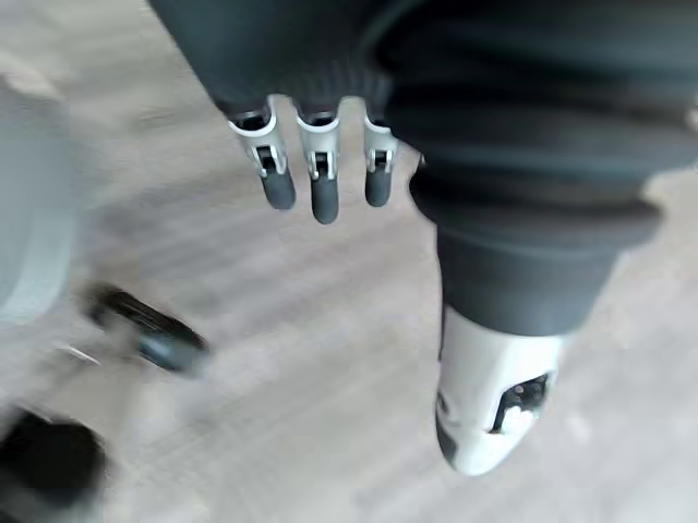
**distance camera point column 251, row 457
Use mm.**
Approximately 563 mm.

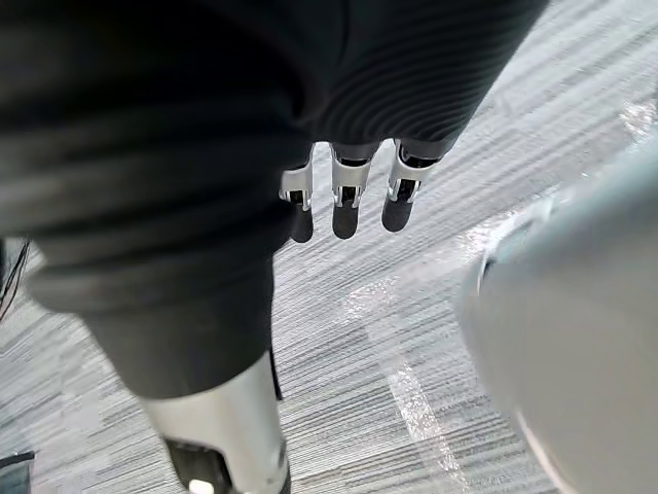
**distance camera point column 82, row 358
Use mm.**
Approximately 949 mm.

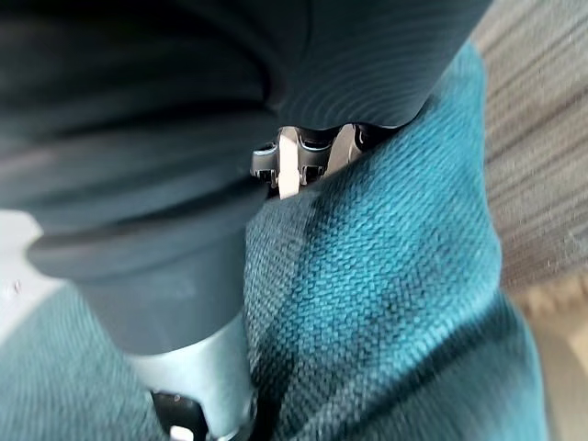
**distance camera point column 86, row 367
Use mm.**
Approximately 89 mm.

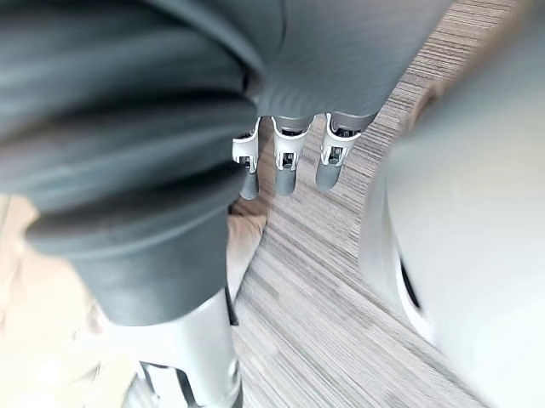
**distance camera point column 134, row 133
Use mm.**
Approximately 46 mm.

